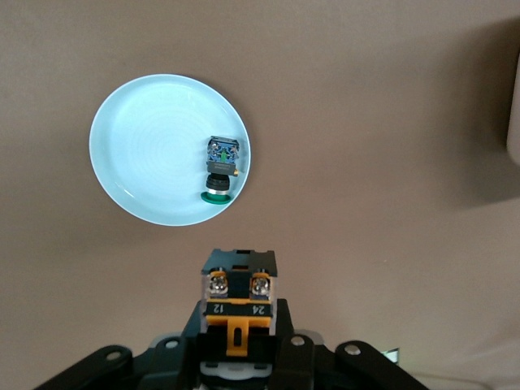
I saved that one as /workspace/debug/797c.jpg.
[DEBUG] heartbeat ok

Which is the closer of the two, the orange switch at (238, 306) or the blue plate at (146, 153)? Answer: the orange switch
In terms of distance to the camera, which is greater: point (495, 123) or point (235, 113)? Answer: point (495, 123)
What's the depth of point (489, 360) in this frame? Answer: approximately 63.9cm
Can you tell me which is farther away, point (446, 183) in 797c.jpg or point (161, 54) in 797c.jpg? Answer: point (446, 183) in 797c.jpg
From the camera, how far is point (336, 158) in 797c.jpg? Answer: approximately 41.9cm
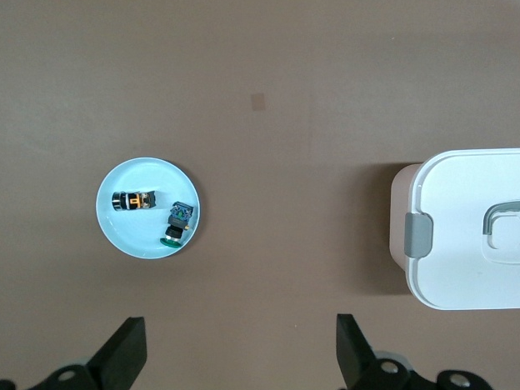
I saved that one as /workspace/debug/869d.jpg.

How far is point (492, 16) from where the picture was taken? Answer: approximately 56.2cm
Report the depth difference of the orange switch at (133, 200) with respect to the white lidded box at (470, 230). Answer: approximately 11.4cm
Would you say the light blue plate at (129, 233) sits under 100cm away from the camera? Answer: yes
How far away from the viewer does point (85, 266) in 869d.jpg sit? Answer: approximately 60.9cm
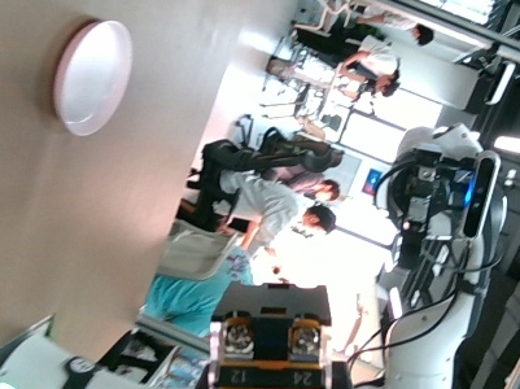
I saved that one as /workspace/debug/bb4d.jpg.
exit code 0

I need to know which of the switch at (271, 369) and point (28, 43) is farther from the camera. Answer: point (28, 43)
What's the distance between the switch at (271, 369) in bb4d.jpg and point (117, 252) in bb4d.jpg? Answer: approximately 109.2cm
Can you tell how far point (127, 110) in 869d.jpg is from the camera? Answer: approximately 57.6cm
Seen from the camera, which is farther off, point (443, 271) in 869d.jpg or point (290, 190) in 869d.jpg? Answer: point (290, 190) in 869d.jpg
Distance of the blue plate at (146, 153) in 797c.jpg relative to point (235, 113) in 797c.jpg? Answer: approximately 12.0cm
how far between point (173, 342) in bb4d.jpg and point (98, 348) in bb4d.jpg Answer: approximately 25.7cm
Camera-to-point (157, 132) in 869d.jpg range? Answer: approximately 58.1cm
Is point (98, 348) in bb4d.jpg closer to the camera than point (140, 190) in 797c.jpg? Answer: no
